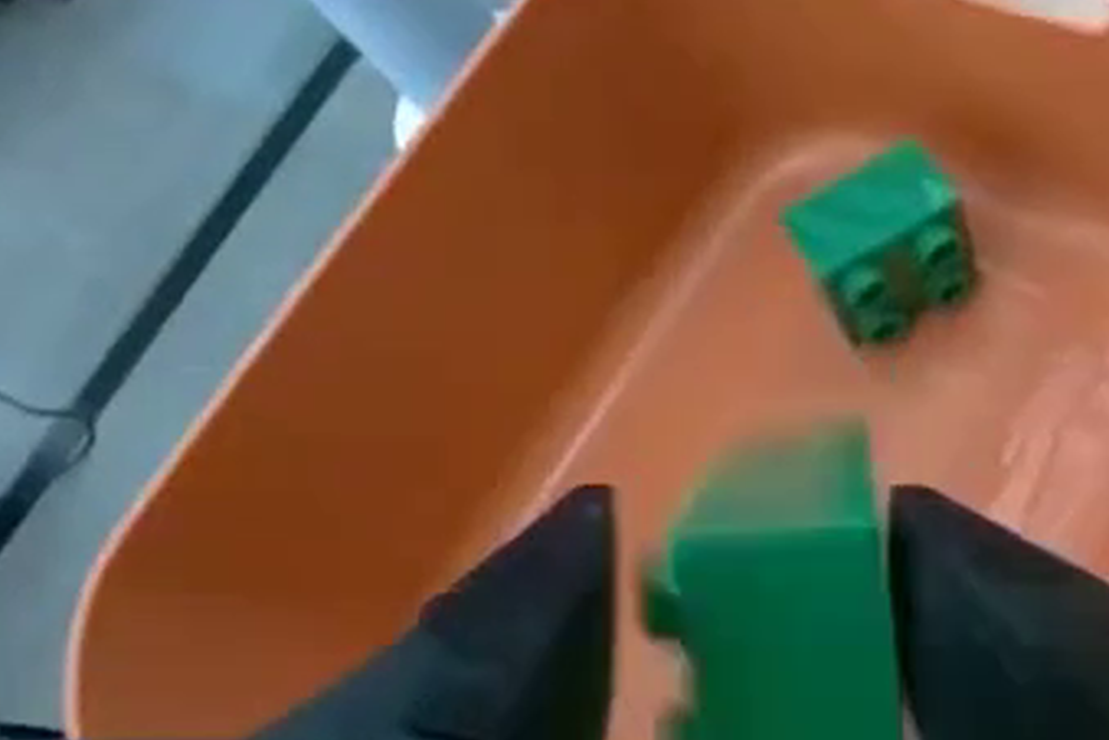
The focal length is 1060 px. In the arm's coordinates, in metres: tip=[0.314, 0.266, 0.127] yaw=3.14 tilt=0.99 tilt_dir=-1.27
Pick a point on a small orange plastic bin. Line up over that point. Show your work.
Small orange plastic bin: at (587, 181)
Going straight down, the gripper lands at: (761, 539)
Gap right in the image ~ -0.054 m
Gap up in the image ~ 0.115 m
Image right, in the arm's axes = (cos(yaw), sin(yaw)) = (cos(3.14), sin(3.14)) = (-1.000, 0.002)
Image up, in the arm's axes = (-sin(yaw), cos(yaw)) = (-0.002, -1.000)
Move = gap right * image right + gap up * image up = -0.054 * (-1.000, 0.002) + 0.115 * (-0.002, -1.000) = (0.054, -0.115) m
New position = tip + move = (0.314, 0.266) + (0.054, -0.115) = (0.368, 0.151) m
Distance to move = sqrt(0.054**2 + (-0.115)**2) = 0.127 m
Lined up before the move (within 0.02 m)? 0.127 >= 0.02, so no
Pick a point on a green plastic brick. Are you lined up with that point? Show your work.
Green plastic brick: at (776, 646)
Going straight down, the gripper lands at: (761, 539)
Gap right in the image ~ 0.004 m
Gap up in the image ~ -0.014 m
Image right, in the arm's axes = (cos(yaw), sin(yaw)) = (cos(3.14), sin(3.14)) = (-1.000, 0.002)
Image up, in the arm's axes = (-sin(yaw), cos(yaw)) = (-0.002, -1.000)
Move = gap right * image right + gap up * image up = 0.004 * (-1.000, 0.002) + (-0.014) * (-0.002, -1.000) = (-0.004, 0.014) m
New position = tip + move = (0.314, 0.266) + (-0.004, 0.014) = (0.310, 0.280) m
Distance to move = sqrt((-0.004)**2 + 0.014**2) = 0.015 m
Lined up (within 0.02 m)? 0.015 < 0.02, so yes
